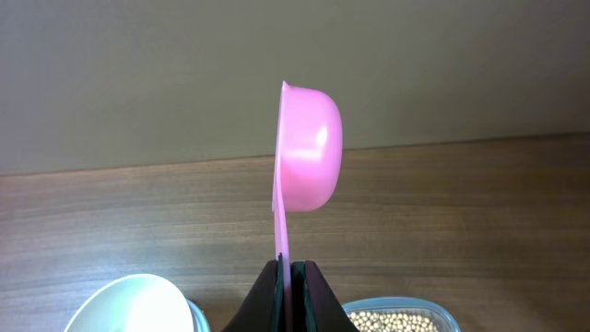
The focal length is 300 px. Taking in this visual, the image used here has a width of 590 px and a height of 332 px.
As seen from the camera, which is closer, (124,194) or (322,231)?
(322,231)

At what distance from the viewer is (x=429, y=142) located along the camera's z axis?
22.98 inches

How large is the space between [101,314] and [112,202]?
0.822 ft

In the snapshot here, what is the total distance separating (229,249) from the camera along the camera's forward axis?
1.664 feet

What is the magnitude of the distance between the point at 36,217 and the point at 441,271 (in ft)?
2.452

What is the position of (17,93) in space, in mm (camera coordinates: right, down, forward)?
(-423, -111, 456)

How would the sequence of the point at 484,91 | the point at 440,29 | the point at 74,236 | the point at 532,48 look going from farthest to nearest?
the point at 74,236 → the point at 484,91 → the point at 532,48 → the point at 440,29

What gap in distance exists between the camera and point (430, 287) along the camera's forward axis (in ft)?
1.451

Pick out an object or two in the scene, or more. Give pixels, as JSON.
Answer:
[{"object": "scoop", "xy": [309, 147]}]

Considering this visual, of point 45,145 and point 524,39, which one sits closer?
point 524,39

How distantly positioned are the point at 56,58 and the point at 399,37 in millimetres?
461

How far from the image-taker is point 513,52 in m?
0.409

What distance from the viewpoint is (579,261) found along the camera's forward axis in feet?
1.446

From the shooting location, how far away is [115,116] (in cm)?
50.3

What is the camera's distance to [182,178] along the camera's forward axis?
598 mm

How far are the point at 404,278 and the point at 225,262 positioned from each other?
0.285m

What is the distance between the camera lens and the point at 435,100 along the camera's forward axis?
0.488 metres

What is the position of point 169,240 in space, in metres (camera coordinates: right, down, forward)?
(-0.217, 0.133, 0.528)
